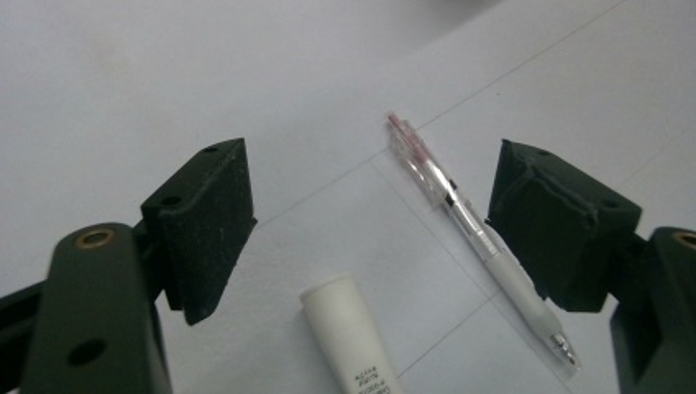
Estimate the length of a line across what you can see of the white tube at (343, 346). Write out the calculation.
Actual size: about 2.1 cm
Opposite edges: (325, 354), (376, 332)
Apparent size = sqrt((376 - 325)^2 + (354 - 332)^2) = 56 px
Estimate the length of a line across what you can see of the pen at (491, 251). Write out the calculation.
Actual size: about 14.9 cm
Opposite edges: (388, 117), (578, 364)
Apparent size = sqrt((578 - 388)^2 + (364 - 117)^2) = 312 px
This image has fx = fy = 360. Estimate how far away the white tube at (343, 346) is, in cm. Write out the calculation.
Distance = focal length * actual size / apparent size = 360 * 2.1 / 56 = 13.5 cm
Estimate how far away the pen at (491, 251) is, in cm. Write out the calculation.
Distance = focal length * actual size / apparent size = 360 * 14.9 / 312 = 17.2 cm
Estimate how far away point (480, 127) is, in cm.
20.5
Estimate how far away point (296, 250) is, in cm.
17.0
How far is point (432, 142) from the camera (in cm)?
20.0
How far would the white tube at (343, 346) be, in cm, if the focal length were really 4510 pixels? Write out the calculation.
Distance = focal length * actual size / apparent size = 4510 * 2.1 / 56 = 169.1 cm
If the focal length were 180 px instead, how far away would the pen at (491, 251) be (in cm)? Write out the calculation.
Distance = focal length * actual size / apparent size = 180 * 14.9 / 312 = 8.6 cm
